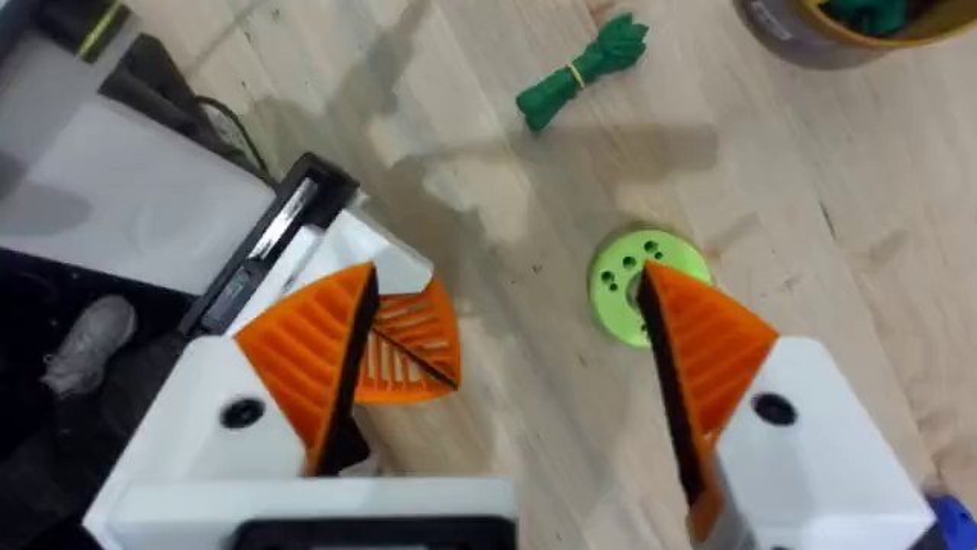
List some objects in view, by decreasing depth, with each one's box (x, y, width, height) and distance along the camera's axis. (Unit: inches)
lime green disc: [589, 229, 122, 119]; 16.5 in
green bundle: [516, 14, 133, 117]; 14.8 in

